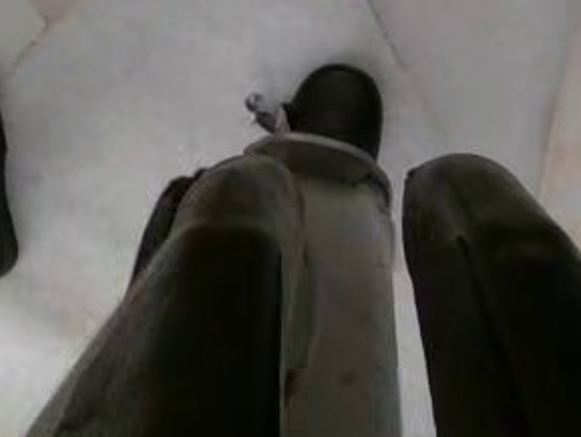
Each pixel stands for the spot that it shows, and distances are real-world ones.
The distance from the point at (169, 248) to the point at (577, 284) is 37 mm.
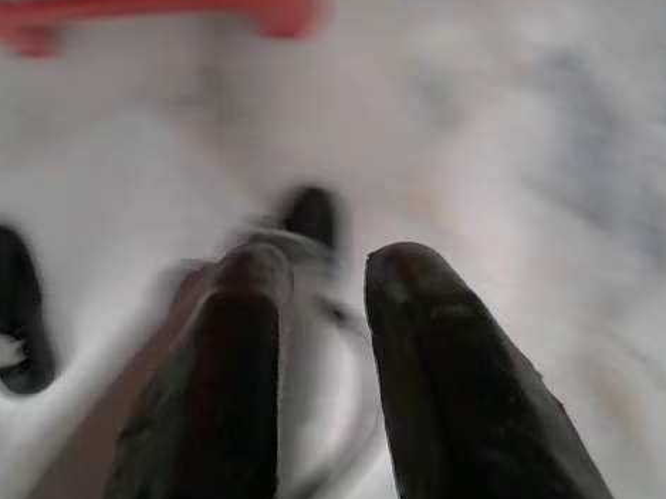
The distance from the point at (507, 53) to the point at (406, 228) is 213 mm.
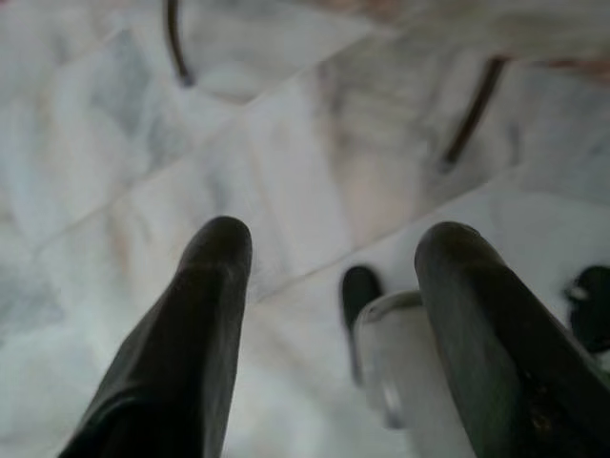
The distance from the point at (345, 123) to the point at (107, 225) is 471 mm.
